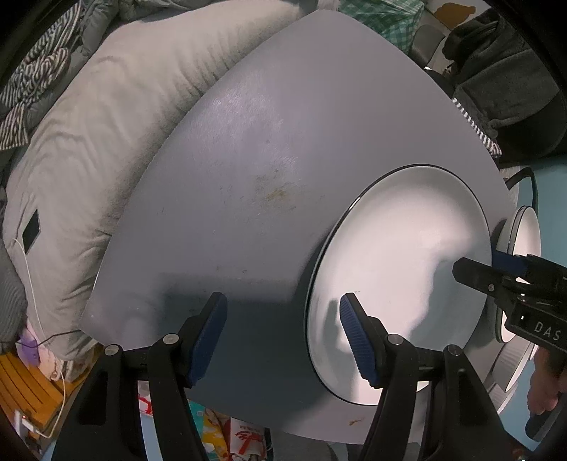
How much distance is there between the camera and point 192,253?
109mm

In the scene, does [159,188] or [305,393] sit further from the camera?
[305,393]

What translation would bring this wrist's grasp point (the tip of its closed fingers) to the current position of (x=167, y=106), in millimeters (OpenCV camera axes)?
(-231, -300, 204)

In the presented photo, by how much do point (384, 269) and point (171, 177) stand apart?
13.5cm

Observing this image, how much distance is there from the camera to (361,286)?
0.120 metres

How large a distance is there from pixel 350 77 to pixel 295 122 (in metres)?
0.060

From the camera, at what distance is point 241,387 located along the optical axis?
12.0 centimetres

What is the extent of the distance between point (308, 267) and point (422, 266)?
0.083 metres

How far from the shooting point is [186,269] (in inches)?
4.31

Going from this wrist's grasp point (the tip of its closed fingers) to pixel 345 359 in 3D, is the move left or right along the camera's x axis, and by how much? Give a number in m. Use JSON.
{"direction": "right", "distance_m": 0.040}

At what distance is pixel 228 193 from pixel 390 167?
0.334 ft

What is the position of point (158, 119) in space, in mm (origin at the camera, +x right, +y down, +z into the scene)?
(-247, -236, 334)

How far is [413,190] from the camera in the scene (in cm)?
10.8

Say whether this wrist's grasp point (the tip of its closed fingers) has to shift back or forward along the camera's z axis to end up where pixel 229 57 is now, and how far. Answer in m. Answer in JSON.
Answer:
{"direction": "forward", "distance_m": 0.228}

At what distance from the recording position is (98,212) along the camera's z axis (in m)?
0.329

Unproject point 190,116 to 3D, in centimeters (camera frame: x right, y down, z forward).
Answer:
(-5.3, -7.0, 10.3)

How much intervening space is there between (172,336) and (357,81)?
7.12 inches

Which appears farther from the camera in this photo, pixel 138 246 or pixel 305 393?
pixel 305 393

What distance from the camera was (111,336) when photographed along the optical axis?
0.335ft

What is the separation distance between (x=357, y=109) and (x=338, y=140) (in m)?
0.031

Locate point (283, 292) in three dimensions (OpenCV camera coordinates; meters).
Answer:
(0.001, 0.031, 0.118)

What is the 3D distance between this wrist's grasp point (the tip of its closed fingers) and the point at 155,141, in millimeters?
407

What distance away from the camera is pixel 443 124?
12.9cm

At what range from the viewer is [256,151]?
0.363 ft
